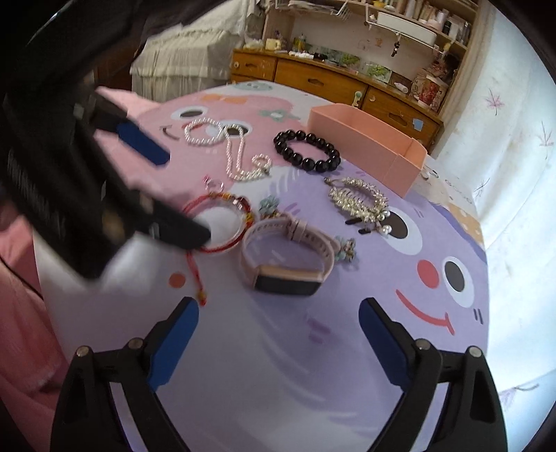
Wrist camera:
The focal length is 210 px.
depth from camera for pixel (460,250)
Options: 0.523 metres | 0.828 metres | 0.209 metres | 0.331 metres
0.209 metres
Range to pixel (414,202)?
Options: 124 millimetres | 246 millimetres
246 millimetres
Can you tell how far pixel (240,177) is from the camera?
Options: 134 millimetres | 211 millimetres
211 millimetres
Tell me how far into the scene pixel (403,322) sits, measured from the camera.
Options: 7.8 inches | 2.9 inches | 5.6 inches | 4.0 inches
5.6 inches
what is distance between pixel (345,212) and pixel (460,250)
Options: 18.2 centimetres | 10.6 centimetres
18.2 centimetres
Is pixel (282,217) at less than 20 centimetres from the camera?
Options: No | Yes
Yes
